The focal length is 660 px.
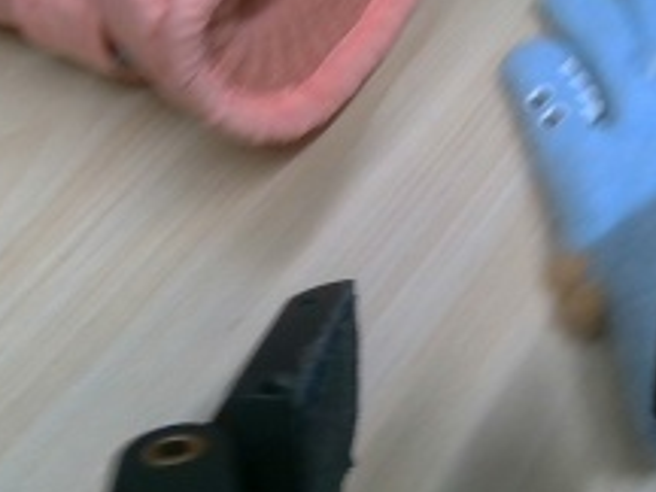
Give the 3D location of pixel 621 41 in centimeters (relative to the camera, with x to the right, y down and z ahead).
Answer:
(7.1, -5.0, 15.4)

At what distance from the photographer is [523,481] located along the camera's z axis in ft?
0.382

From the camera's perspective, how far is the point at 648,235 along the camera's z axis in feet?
0.407

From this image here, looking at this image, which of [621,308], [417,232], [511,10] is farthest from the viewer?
[511,10]

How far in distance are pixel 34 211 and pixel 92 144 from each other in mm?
19

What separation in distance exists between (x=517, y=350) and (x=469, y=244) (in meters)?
0.026

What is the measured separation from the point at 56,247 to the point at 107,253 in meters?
0.011

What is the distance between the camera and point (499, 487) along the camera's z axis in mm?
116

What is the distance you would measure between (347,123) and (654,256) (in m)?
0.076

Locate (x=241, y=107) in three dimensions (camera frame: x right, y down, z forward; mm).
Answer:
(-16, -26, 133)

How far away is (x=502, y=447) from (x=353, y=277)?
0.046m

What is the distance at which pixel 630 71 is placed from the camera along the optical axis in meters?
0.147

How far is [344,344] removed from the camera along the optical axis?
0.094 meters

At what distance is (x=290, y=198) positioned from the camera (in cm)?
15.0

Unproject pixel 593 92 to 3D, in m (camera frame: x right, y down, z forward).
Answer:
(0.062, -0.036, 0.147)

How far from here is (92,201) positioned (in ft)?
0.504

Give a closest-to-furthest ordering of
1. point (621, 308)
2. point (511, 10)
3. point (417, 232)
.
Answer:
point (621, 308)
point (417, 232)
point (511, 10)

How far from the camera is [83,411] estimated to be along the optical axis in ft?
0.432

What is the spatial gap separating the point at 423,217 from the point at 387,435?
4.9cm

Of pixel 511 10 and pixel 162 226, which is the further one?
pixel 511 10

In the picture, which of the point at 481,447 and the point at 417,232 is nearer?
the point at 481,447

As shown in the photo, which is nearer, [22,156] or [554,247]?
[554,247]

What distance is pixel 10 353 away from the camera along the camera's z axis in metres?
0.139
